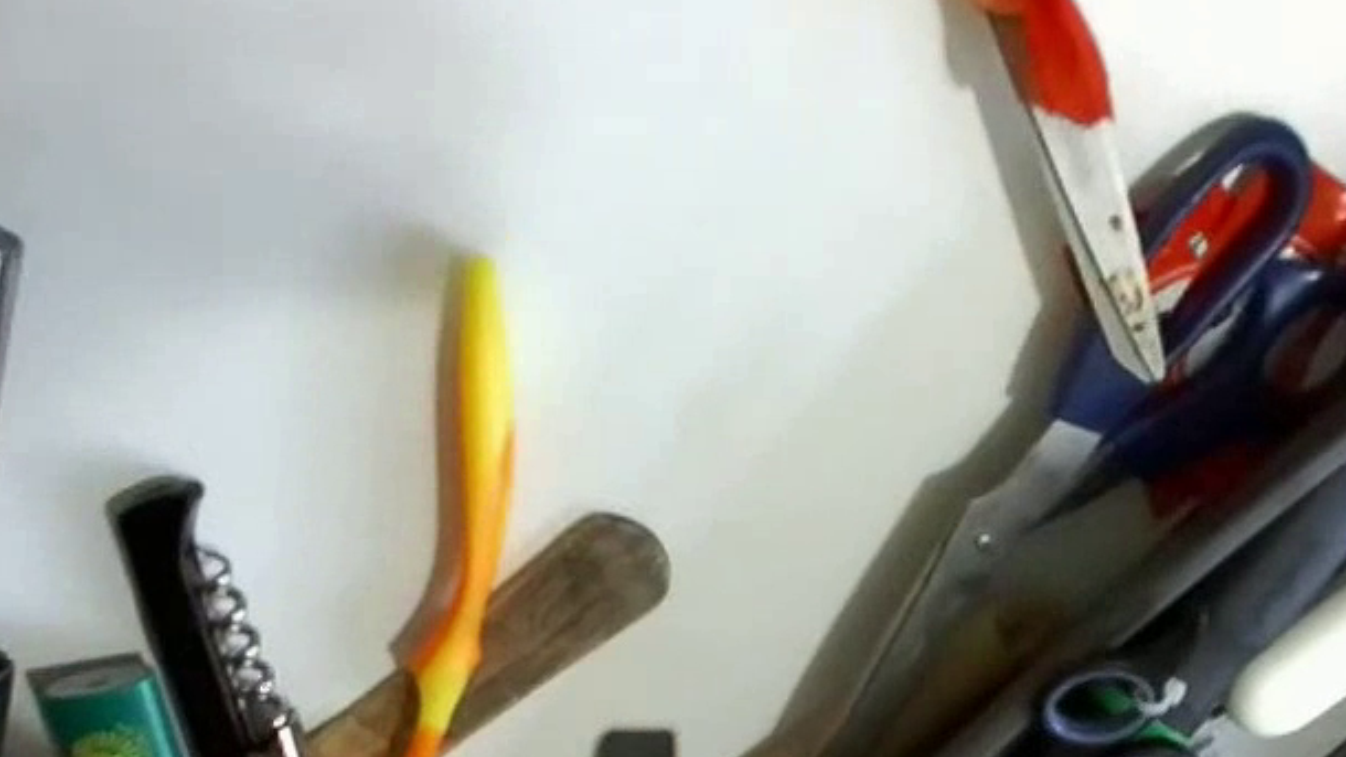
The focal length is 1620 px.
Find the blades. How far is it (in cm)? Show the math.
Position in the image: (1086, 215)
Opposite edges: (1065, 117), (1150, 387)
Apparent span = √((1150 − 1065)² + (387 − 117)²) = 283 px
True span ≈ 6.2 cm
Distance from the camera = focal length × true span / apparent span = 1620 × 6.2 / 283 = 35.5 cm
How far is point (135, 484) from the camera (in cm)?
36.0
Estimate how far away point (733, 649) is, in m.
0.403
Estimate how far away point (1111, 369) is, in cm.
36.7
